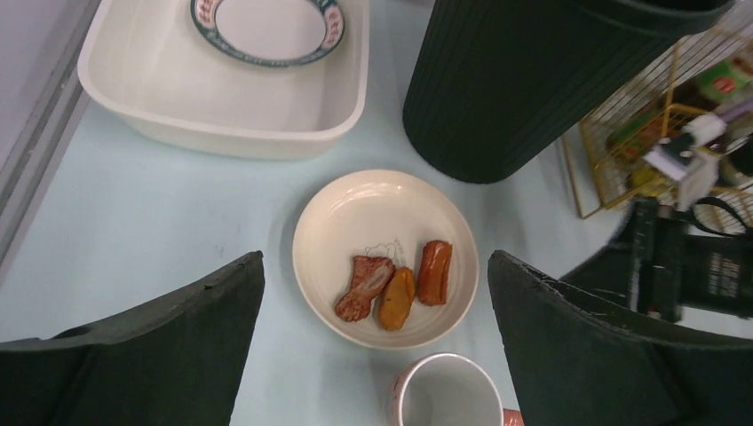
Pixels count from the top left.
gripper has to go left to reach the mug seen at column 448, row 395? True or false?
false
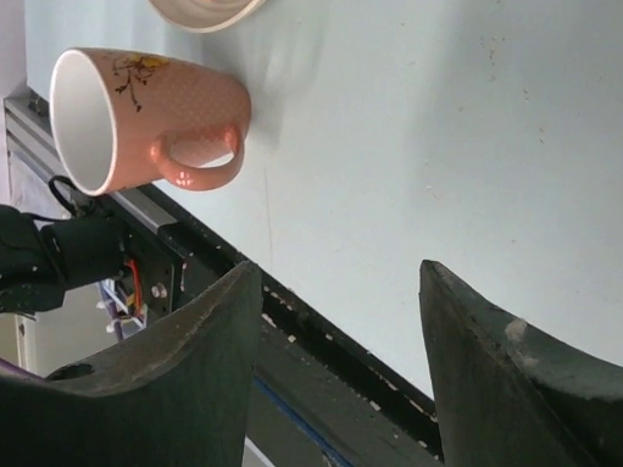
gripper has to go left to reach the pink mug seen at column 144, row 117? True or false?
true
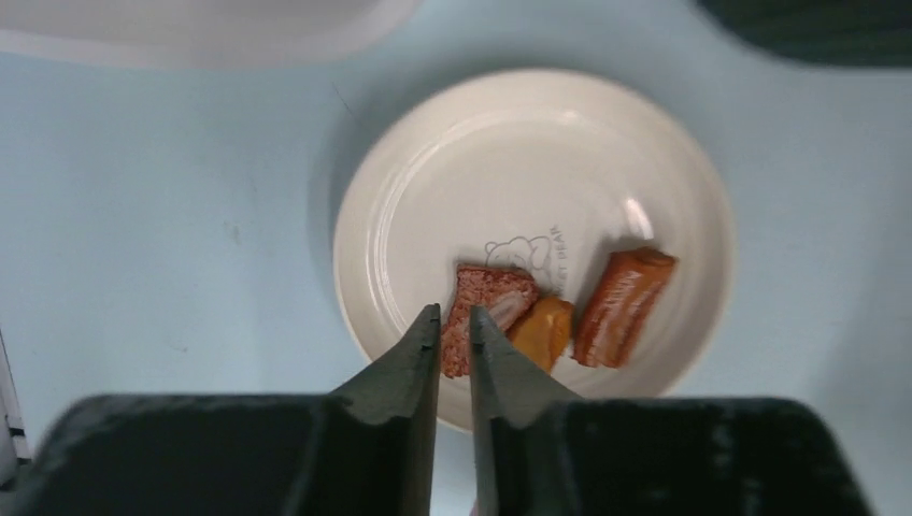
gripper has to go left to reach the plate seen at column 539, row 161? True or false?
false
